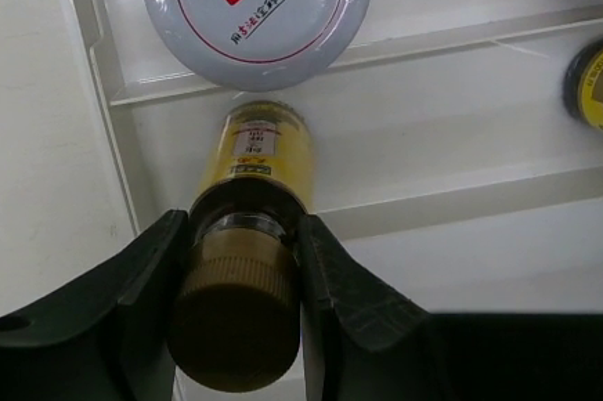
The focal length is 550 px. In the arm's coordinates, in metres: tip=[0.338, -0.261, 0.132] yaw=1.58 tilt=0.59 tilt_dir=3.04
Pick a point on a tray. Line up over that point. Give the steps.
Tray: at (455, 151)
Going straight down, the gripper lands at: (242, 225)
Error right in the image: about 0.107 m
Error up in the image: about -0.013 m (measured parallel to the ground, though from here the point appears above the landing spot)
Image right, in the arm's axes = (cos(yaw), sin(yaw)) = (cos(1.58), sin(1.58)) = (-0.009, 1.000)
Image up, in the arm's axes = (-sin(yaw), cos(yaw)) = (-1.000, -0.009)
Move = error right * image right + error up * image up = 0.107 * (-0.009, 1.000) + (-0.013) * (-1.000, -0.009) = (0.012, 0.107) m
Target = tip + move = (0.338, -0.261) + (0.012, 0.107) = (0.350, -0.154) m
Length of the move = sqrt(0.012^2 + 0.107^2) = 0.108 m
Lined up to begin with (within 0.02 m)? 0.108 >= 0.02, so no
